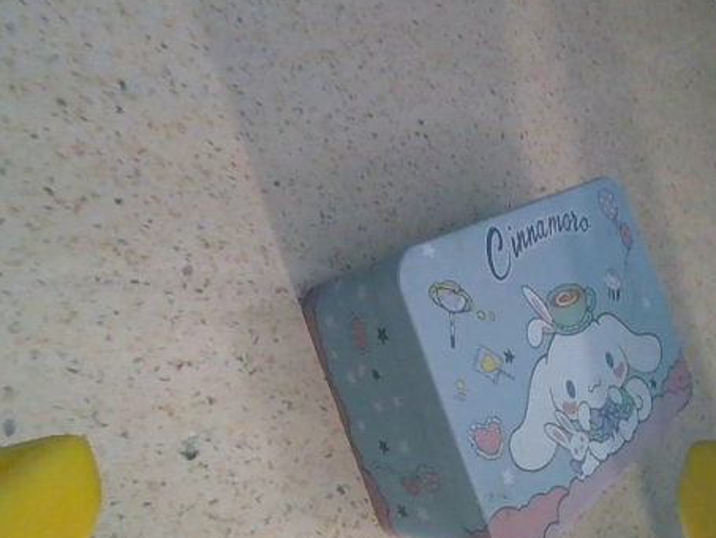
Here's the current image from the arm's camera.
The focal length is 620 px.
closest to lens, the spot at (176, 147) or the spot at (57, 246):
The spot at (57, 246).
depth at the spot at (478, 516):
23 cm.
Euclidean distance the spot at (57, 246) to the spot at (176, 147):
7 cm.
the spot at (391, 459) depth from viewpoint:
26 cm.
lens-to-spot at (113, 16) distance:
27 cm.
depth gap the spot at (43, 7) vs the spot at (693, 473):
16 cm.
